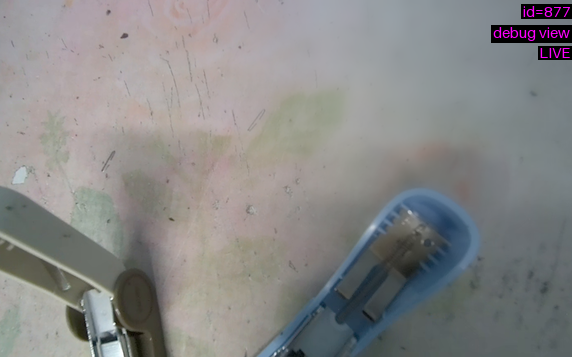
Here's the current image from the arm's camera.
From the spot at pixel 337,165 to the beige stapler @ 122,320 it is 11.1 cm.
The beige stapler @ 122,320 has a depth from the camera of 10.4 cm.
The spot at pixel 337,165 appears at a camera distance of 13.0 cm.
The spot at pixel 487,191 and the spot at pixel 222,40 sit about 13.9 cm from each other.
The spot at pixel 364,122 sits 13.3 cm from the camera.
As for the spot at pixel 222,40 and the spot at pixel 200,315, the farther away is the spot at pixel 222,40.
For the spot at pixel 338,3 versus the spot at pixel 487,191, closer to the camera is the spot at pixel 487,191.
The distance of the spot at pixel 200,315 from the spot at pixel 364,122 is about 11.3 cm.
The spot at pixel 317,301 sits 10.4 cm from the camera.
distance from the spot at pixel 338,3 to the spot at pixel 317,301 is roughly 13.0 cm
